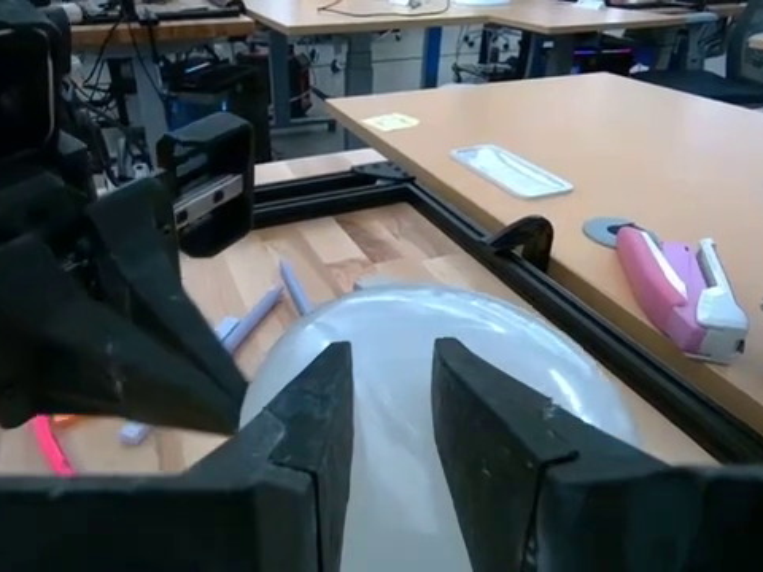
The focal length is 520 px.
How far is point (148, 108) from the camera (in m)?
1.804
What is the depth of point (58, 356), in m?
0.145
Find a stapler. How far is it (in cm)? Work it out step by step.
Pixel: (679, 280)
Edge pixels: (643, 309), (723, 274)
Span in pixels = sqrt((723 - 643)^2 + (309 - 274)^2) = 87 px
Physical span: about 7.1 cm
Distance from the camera = focal length * physical span / span in pixels = 520 * 7.1 / 87 = 42.4 cm
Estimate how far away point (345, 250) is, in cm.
51.9
